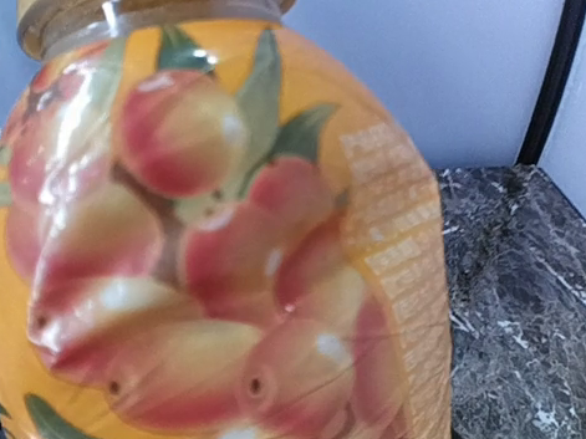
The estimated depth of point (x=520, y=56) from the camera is 57.1 cm.
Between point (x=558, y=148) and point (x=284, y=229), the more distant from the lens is point (x=558, y=148).
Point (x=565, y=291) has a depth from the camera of 44.7 cm.
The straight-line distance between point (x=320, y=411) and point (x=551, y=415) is 40.2 cm.
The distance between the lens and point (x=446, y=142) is 65.7 cm.
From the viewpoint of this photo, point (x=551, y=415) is 33.2 cm away.
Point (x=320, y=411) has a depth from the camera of 5.9 cm.
